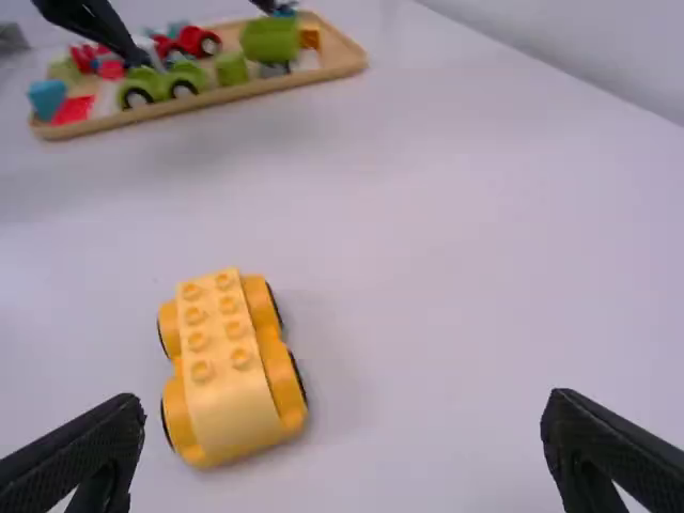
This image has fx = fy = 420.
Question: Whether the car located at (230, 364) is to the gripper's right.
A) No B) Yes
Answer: A

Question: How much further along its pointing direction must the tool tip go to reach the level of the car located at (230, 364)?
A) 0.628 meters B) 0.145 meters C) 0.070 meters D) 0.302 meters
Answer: C

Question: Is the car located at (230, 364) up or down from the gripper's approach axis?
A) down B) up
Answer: A

